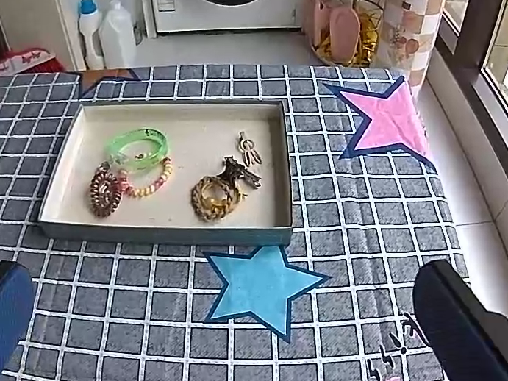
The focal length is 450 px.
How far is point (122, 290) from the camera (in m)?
0.46
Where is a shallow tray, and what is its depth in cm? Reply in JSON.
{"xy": [161, 232], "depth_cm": 47.7}
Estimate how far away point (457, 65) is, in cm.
134.0
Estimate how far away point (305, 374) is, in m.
0.38
